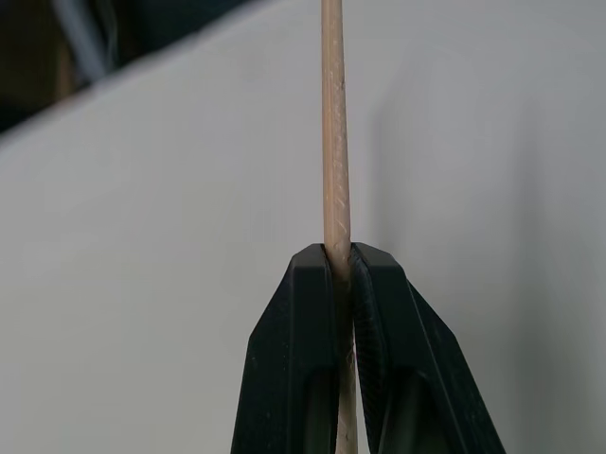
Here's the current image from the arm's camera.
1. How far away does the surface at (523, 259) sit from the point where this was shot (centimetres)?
16.1 centimeters
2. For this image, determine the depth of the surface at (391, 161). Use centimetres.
19.5 centimeters
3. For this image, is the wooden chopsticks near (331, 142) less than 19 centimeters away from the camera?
Yep
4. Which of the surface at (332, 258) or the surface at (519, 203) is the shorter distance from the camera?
The surface at (332, 258)
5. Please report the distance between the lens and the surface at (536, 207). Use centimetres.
17.7 centimeters
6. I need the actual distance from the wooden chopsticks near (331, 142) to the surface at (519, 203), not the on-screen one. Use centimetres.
12.7 centimeters
